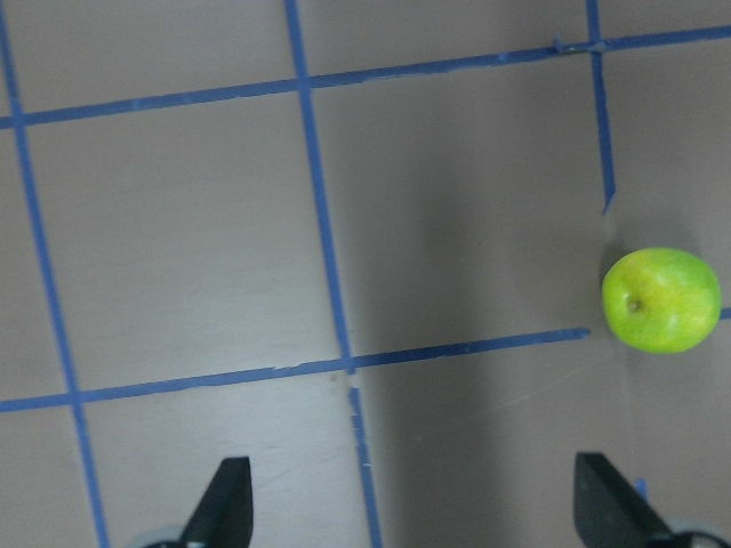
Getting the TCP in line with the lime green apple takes 8.2 inches to the right and 0.6 inches up.
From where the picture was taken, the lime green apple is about 15.9 inches away.
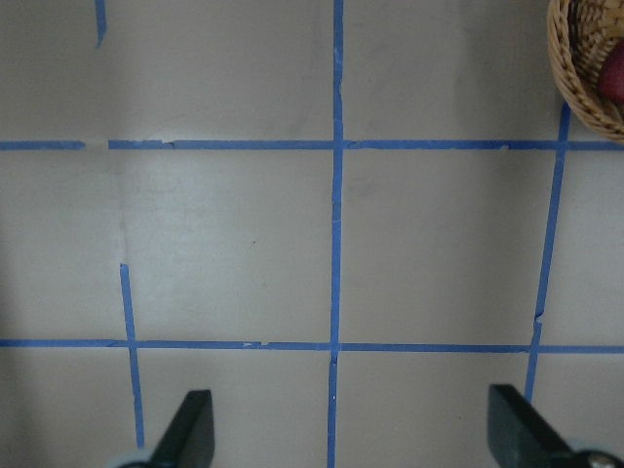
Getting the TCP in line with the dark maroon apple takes 10.2 inches to the right and 6.9 inches up.
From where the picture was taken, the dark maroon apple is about 16.4 inches away.
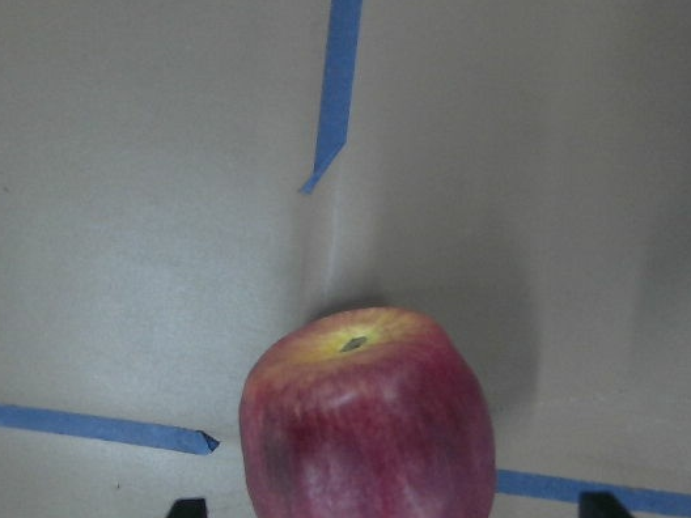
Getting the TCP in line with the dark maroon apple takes 0.2 inches to the left and 0.9 inches up.
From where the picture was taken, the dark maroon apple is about 6.1 inches away.
